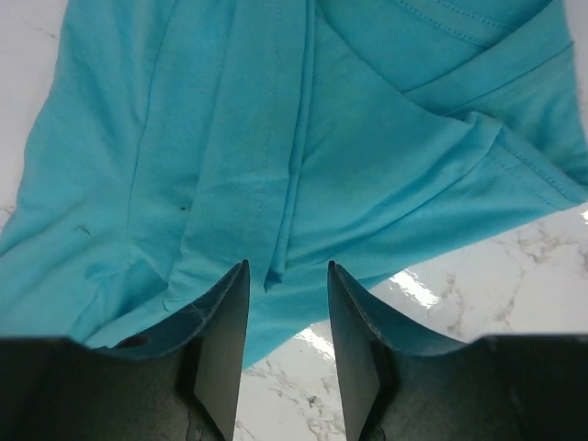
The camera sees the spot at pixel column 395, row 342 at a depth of 0.071 metres.
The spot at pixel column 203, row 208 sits 0.209 metres from the camera.
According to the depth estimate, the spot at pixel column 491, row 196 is 0.166 metres from the camera.
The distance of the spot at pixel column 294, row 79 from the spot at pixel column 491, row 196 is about 0.108 metres.
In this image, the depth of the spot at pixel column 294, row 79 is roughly 0.174 metres.
